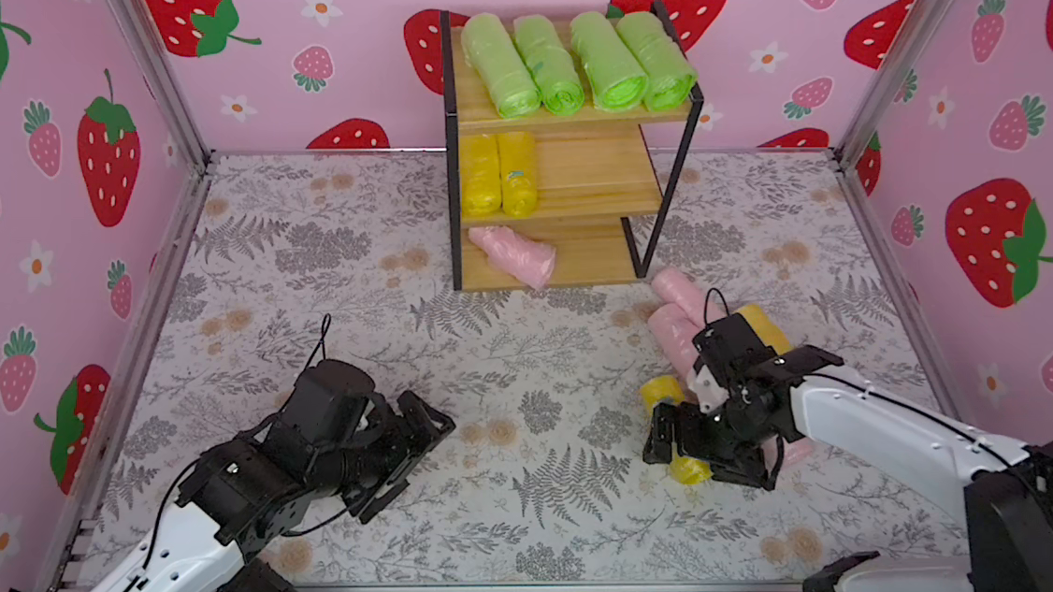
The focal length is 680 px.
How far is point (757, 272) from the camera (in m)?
1.07
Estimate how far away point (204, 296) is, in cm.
104.8
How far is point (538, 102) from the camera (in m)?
0.78
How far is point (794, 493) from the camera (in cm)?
85.9
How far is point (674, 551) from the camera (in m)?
0.82
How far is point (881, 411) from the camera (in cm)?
55.0
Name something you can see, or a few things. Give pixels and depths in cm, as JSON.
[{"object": "green roll", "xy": [619, 83], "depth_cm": 78.3}, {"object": "green roll", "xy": [666, 76], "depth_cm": 77.2}]
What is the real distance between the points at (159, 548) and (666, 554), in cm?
57.6
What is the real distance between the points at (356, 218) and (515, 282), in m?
0.30
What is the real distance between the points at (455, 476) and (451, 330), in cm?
21.4
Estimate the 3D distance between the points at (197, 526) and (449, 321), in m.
0.53
